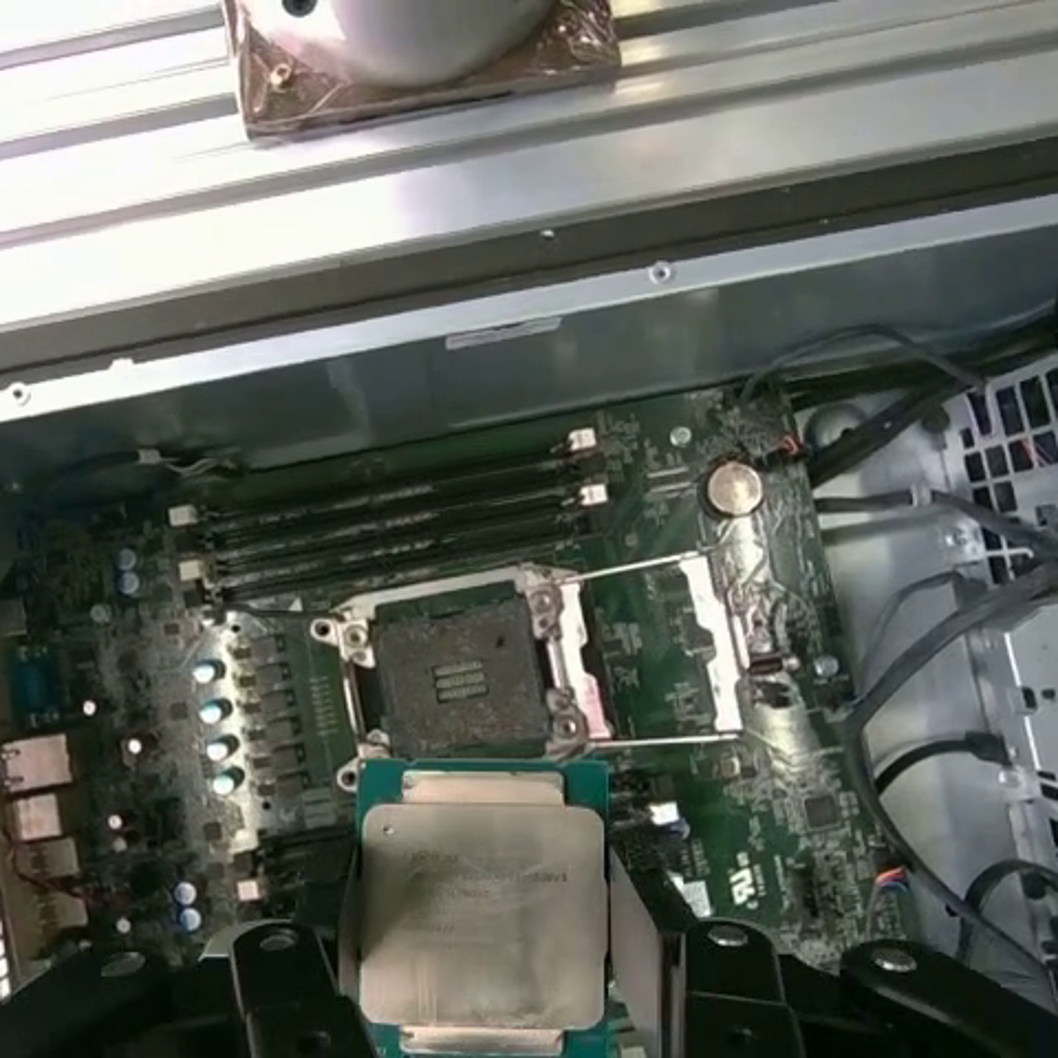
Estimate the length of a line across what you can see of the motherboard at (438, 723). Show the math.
Physical size ≈ 30.1 cm
Opposite edges: (6, 784), (846, 666)
Size in pixels = √((846 - 6)² + (784 - 666)²) = 848 px
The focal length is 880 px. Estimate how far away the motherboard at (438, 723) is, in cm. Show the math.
Depth = focal length · physical size / size in pixels = 880 · 30.1 / 848 = 31.2 cm
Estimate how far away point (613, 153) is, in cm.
36.3
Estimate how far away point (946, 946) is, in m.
0.323
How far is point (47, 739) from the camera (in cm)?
29.8
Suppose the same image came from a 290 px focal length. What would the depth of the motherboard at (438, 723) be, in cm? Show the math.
Depth = focal length · physical size / size in pixels = 290 · 30.1 / 848 = 10.3 cm
